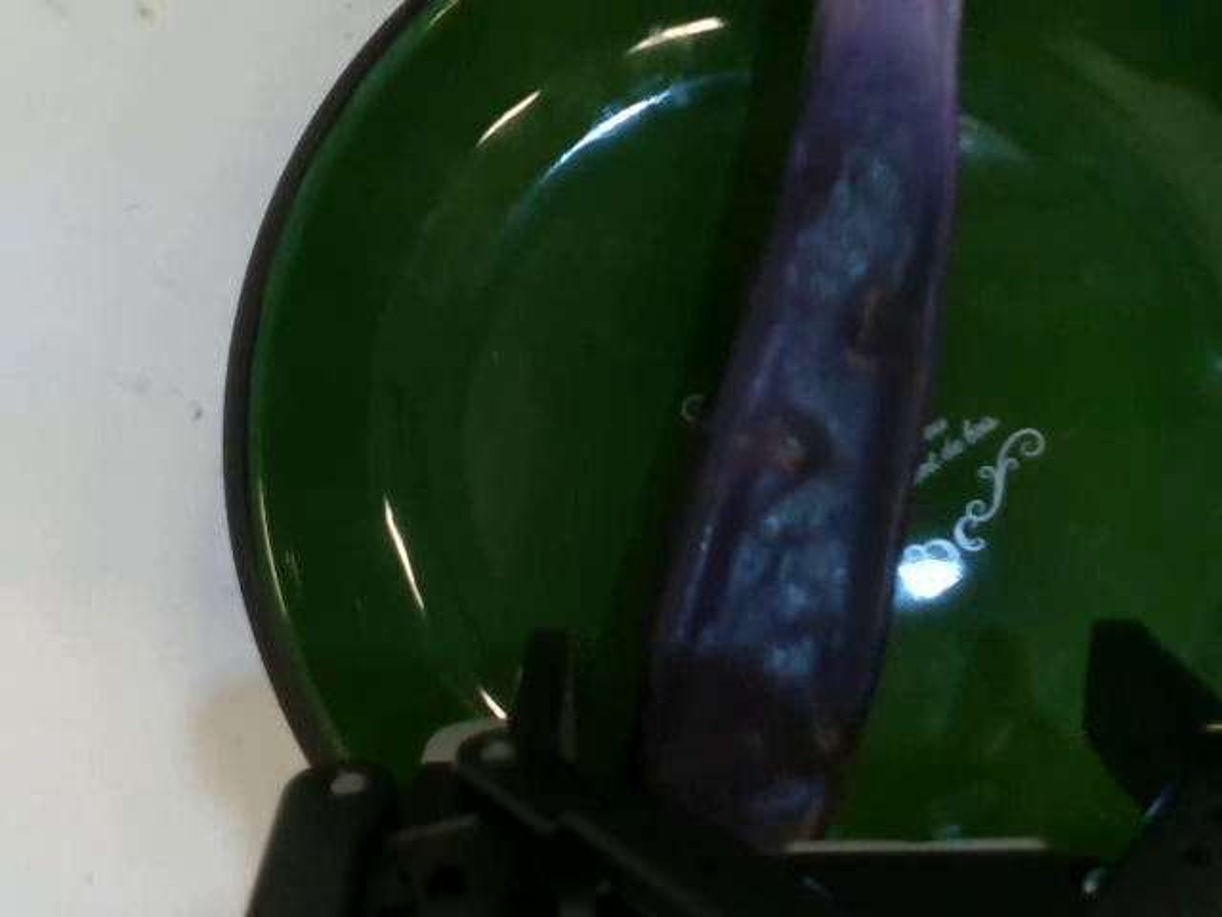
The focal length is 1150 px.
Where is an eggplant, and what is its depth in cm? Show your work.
Location: (812, 497)
Endpoints: (722, 387), (918, 438)
Size in pixels = sqrt((918 - 722)^2 + (438 - 387)^2) = 203 px
True size ≈ 3.4 cm
Distance = focal length * true size / size in pixels = 1150 * 3.4 / 203 = 19.3 cm
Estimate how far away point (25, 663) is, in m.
0.228
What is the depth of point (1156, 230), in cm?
23.1
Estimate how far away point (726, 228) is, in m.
0.235
